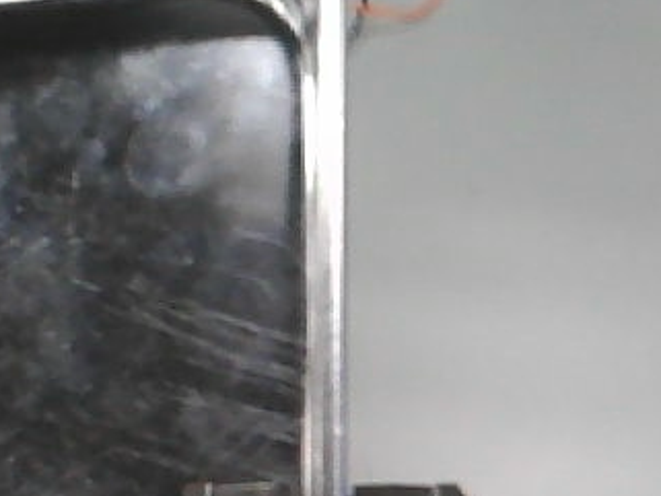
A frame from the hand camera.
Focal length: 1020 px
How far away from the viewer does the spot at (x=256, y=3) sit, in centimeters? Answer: 19.2 centimeters.
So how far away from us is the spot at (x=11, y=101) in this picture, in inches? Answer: 7.8 inches.
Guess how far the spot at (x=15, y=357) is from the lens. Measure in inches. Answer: 7.2 inches.
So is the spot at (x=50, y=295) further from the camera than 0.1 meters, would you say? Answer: Yep.
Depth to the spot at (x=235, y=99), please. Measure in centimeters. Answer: 18.7 centimeters.
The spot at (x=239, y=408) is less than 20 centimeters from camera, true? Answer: Yep.
